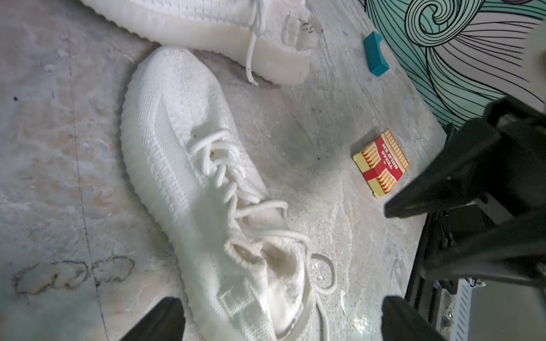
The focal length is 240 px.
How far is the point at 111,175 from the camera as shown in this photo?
0.608 feet

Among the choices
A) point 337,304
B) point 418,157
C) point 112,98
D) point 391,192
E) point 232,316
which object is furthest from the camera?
point 418,157

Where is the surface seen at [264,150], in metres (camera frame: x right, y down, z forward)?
(-0.009, -0.020, 0.266)

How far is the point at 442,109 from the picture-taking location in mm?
617

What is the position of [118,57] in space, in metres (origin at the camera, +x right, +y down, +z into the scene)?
(-0.133, -0.091, 0.215)

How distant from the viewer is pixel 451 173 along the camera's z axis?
0.529 feet

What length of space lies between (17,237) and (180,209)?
0.091m

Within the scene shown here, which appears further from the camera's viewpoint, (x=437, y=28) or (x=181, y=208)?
(x=437, y=28)

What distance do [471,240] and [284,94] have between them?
0.781ft

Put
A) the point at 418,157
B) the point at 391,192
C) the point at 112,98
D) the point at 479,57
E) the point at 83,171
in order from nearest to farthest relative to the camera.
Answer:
the point at 83,171 < the point at 112,98 < the point at 391,192 < the point at 418,157 < the point at 479,57

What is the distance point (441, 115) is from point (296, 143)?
542mm

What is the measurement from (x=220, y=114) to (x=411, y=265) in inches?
12.79

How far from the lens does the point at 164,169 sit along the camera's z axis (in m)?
0.176

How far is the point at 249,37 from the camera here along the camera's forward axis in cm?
22.4

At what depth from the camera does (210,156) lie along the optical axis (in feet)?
0.618

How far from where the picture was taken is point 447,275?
145 mm

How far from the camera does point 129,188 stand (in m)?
0.189

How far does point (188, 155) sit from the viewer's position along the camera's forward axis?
7.21 inches

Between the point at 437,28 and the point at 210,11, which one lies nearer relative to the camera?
the point at 210,11

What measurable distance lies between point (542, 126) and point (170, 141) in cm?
24.6

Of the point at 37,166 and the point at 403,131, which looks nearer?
the point at 37,166

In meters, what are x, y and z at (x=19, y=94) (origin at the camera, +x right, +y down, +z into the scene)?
(-0.173, -0.049, 0.173)

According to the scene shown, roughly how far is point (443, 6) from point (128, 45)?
0.620 meters
